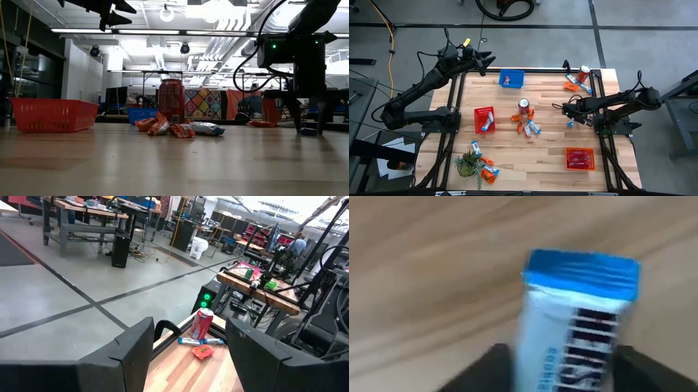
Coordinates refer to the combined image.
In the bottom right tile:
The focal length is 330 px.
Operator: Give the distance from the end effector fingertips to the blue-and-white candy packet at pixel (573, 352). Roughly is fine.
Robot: around 2 cm
